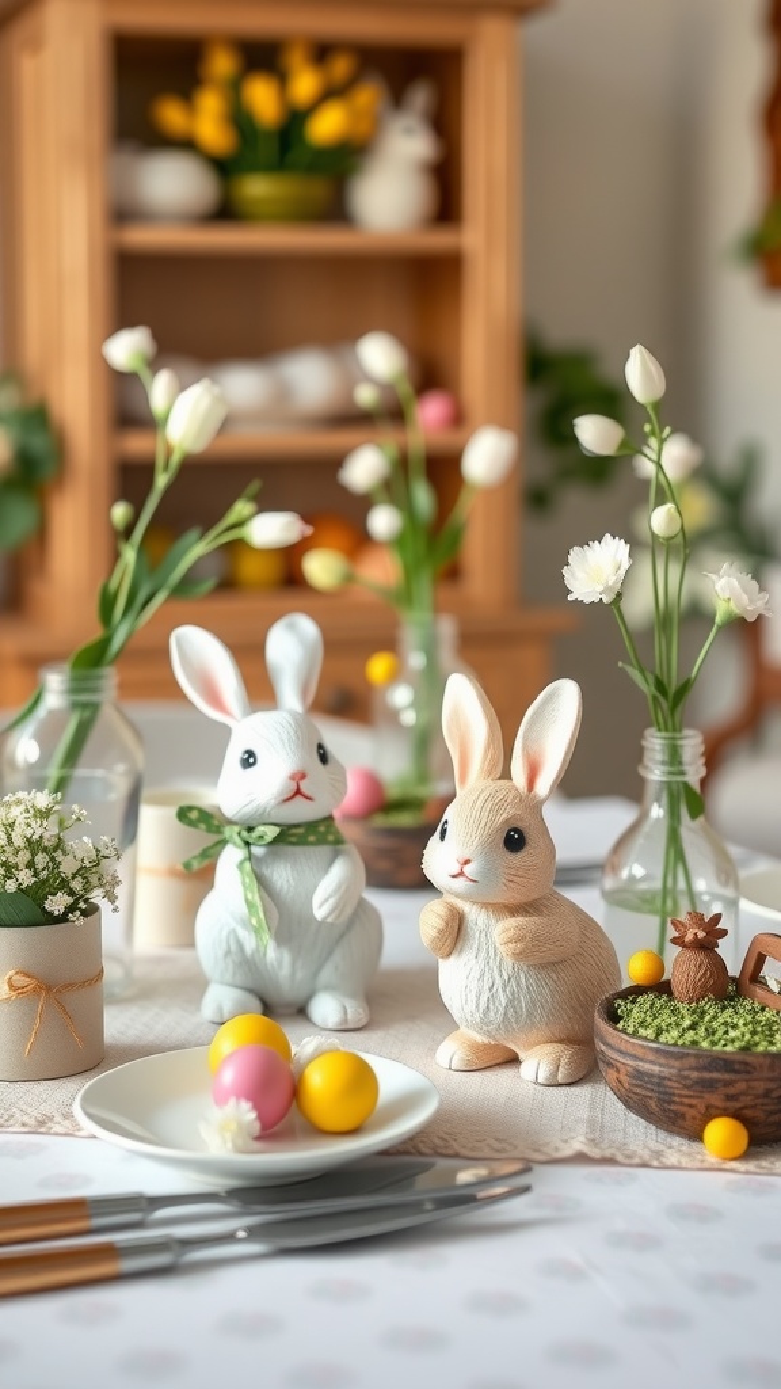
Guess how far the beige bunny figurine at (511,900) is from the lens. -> 125 cm
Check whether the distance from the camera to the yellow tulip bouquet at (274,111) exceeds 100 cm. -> yes
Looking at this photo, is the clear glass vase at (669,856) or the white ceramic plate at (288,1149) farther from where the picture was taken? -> the clear glass vase
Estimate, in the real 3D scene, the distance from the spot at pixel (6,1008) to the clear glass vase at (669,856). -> 35 cm
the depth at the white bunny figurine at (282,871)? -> 134 cm
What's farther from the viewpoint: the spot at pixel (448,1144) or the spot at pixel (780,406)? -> the spot at pixel (780,406)
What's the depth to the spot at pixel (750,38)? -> 340 cm
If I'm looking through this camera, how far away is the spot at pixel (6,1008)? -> 127 cm
